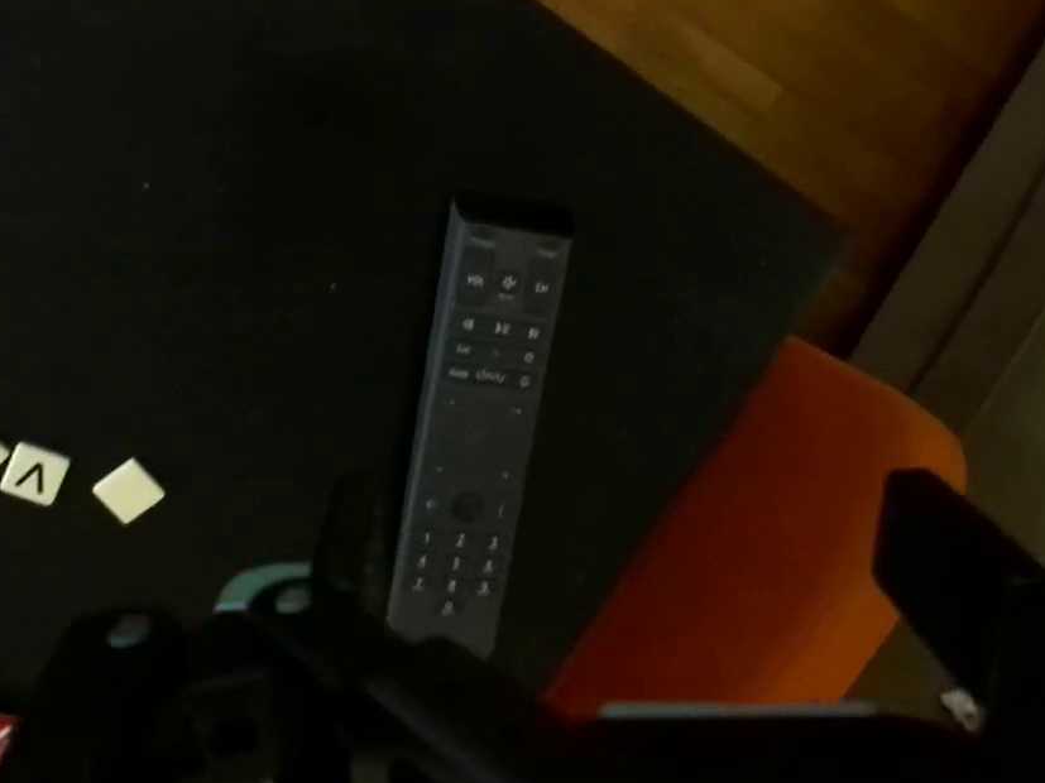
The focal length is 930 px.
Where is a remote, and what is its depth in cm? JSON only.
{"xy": [502, 274], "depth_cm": 33.3}
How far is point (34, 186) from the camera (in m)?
0.308
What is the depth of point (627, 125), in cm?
34.5
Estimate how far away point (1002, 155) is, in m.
1.188
